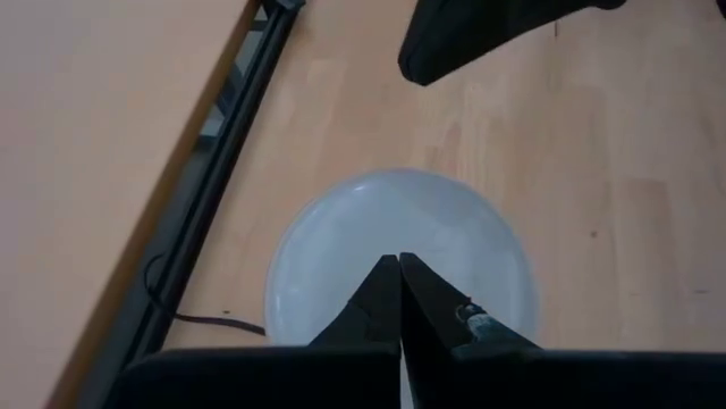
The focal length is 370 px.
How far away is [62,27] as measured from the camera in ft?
1.593

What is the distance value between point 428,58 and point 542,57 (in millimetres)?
317

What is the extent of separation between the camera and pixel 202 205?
32.5 centimetres

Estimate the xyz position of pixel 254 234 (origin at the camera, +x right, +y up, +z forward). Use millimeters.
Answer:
(-99, -23, 325)

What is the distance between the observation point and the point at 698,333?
25.0 centimetres

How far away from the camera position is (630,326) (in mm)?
257

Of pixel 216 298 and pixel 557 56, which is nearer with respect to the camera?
pixel 216 298

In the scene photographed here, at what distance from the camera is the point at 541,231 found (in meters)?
0.293

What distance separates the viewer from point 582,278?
274mm

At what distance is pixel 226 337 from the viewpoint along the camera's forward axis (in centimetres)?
29.1

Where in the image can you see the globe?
(397, 243)

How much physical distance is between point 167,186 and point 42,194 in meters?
0.136

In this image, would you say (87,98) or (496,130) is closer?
(496,130)

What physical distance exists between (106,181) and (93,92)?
134mm

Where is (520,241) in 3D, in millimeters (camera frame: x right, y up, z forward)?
(121, -25, 287)

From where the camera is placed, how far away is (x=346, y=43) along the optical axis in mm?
407

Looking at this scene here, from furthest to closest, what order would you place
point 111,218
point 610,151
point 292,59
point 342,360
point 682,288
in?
point 292,59
point 111,218
point 610,151
point 682,288
point 342,360

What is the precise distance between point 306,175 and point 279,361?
31.4cm
